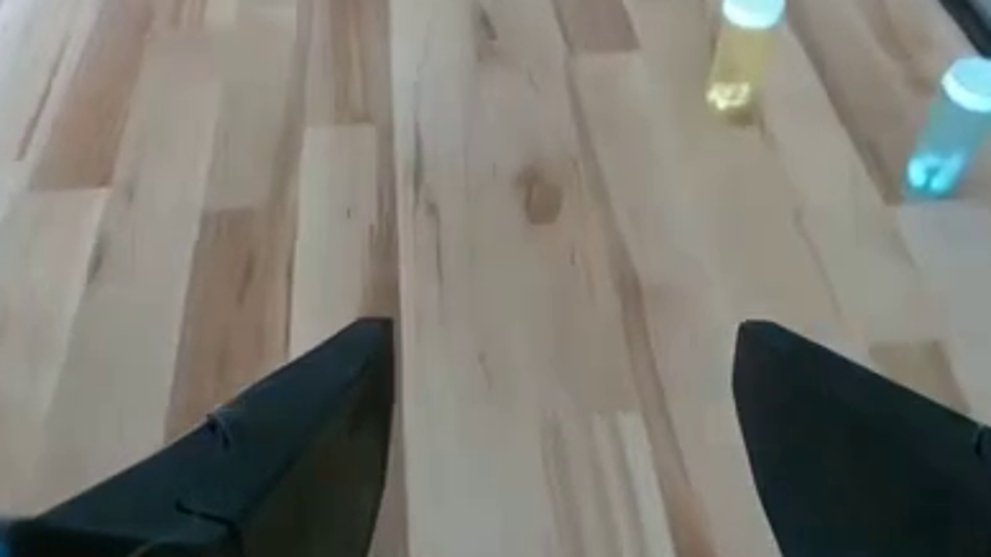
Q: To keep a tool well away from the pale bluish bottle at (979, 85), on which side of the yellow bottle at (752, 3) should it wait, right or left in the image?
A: left
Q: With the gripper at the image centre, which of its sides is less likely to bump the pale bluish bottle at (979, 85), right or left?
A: left
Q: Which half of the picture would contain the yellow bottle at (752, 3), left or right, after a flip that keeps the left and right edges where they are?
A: right
